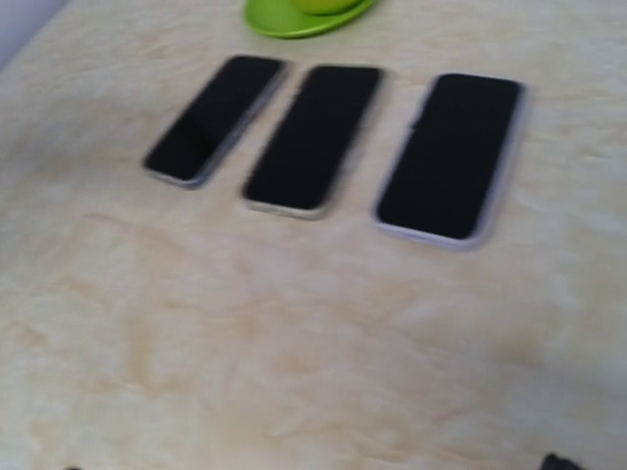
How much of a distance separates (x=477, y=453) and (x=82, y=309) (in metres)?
0.294

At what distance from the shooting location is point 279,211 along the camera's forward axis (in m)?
0.355

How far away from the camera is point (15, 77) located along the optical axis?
0.648 meters

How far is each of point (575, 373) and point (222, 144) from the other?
30.5cm

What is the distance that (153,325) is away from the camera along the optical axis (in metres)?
0.335

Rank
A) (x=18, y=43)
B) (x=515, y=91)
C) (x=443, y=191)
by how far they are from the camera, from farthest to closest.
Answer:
(x=18, y=43) > (x=515, y=91) > (x=443, y=191)

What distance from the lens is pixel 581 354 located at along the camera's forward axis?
246 millimetres

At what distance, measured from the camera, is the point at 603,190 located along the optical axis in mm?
293

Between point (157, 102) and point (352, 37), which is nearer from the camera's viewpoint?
point (352, 37)

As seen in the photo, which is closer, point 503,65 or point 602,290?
point 602,290

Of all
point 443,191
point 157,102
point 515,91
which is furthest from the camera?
point 157,102

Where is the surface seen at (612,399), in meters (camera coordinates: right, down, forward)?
(0.157, 0.085, 0.228)

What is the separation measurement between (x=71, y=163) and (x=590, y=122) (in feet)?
1.527

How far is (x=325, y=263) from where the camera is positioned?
323mm

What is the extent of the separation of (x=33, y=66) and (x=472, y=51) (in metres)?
0.596

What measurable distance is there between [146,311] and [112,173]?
0.163 m

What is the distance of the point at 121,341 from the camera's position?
335mm

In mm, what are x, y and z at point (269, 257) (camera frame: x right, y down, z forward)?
(-26, 15, 339)

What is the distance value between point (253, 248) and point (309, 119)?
0.115 m

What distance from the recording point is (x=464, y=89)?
35.7 centimetres

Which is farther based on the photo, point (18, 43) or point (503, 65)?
point (18, 43)

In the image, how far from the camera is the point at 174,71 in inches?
19.96

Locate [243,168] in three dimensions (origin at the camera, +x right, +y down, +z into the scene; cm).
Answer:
(-5.2, -5.3, 39.4)
